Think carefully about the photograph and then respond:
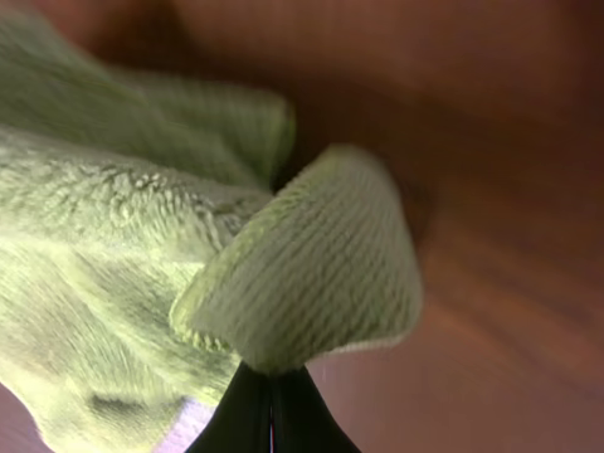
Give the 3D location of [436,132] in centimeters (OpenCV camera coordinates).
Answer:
(5.1, -3.6, 16.1)

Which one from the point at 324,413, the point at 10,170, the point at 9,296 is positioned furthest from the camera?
the point at 9,296

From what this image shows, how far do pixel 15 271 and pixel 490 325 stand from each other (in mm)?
187

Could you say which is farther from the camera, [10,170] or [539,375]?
[539,375]

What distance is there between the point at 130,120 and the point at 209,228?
6.5cm

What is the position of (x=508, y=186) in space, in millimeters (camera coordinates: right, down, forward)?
(78, -15, 161)

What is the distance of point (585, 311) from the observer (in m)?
0.164

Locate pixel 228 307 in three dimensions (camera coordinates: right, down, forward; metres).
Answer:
(-0.017, 0.018, 0.092)

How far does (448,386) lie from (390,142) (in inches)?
3.99

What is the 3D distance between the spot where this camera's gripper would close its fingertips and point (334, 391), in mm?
91

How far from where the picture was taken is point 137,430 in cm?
16.8

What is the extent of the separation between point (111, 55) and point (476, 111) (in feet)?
0.489

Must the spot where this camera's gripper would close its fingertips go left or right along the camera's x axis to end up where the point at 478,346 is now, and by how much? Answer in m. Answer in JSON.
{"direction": "right", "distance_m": 0.079}

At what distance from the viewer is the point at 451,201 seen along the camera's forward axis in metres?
0.163

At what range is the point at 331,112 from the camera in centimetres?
16.2

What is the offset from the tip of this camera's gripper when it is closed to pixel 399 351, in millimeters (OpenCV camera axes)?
(48, 17, 77)

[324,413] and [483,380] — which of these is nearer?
[324,413]

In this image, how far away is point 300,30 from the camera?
0.524ft

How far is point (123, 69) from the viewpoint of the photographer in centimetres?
16.6

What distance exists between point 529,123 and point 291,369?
0.440ft

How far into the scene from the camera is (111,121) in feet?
0.491

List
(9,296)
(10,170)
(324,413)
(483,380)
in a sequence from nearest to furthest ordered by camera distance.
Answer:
(324,413) → (10,170) → (9,296) → (483,380)

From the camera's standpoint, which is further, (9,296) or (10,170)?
(9,296)

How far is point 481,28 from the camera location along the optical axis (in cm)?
15.6

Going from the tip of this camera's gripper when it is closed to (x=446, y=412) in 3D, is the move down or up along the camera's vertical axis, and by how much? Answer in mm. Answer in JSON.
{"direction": "down", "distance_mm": 42}

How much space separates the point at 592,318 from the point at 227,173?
0.490ft

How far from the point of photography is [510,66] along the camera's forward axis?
0.157m
